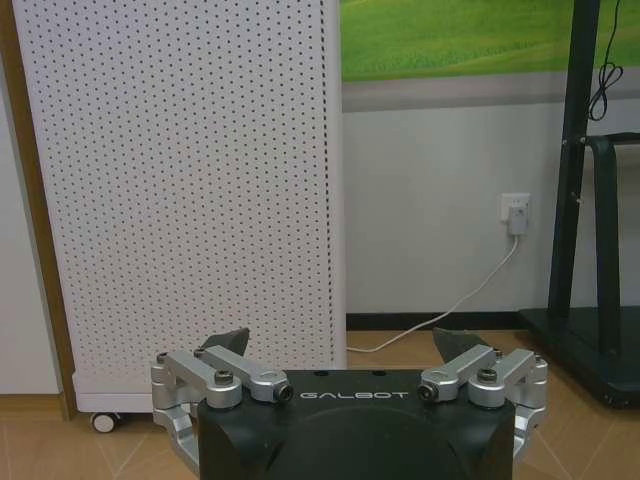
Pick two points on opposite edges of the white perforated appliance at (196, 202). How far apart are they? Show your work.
Real size ≈ 54.1 cm
Endpoints: (49, 206), (340, 200)
Size in pixels = √((340 - 49)² + (206 - 200)²) = 291 px
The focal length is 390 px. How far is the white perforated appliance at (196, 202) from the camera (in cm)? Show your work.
Depth = focal length · real size / size in pixels = 390 · 54.1 / 291 = 72.5 cm
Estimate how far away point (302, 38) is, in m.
0.64
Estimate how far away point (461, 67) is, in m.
1.11
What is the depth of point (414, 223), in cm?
121.0
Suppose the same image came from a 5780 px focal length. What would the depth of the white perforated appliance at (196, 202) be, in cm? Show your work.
Depth = focal length · real size / size in pixels = 5780 · 54.1 / 291 = 1074.6 cm
